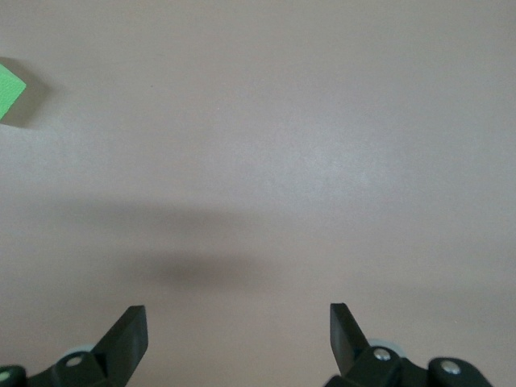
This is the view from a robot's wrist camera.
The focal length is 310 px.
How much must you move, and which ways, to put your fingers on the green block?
Left by 28.0 cm, then up by 16.8 cm, then forward by 23.6 cm.

